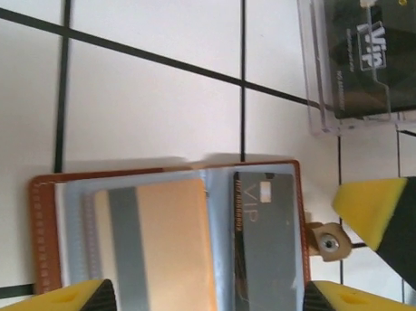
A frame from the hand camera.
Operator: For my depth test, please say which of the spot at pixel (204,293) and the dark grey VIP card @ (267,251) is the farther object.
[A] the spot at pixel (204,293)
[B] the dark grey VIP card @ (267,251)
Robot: [B] the dark grey VIP card @ (267,251)
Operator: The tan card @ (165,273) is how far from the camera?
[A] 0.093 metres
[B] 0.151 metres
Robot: [B] 0.151 metres
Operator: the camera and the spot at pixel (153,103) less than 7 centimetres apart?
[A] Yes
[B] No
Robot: [B] No
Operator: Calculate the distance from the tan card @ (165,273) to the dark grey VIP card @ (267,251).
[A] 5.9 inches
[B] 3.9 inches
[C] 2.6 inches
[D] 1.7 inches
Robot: [C] 2.6 inches
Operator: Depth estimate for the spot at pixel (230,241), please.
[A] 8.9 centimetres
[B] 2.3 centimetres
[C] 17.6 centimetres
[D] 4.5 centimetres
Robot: [C] 17.6 centimetres
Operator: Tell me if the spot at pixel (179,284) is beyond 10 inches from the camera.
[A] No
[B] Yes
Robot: [A] No
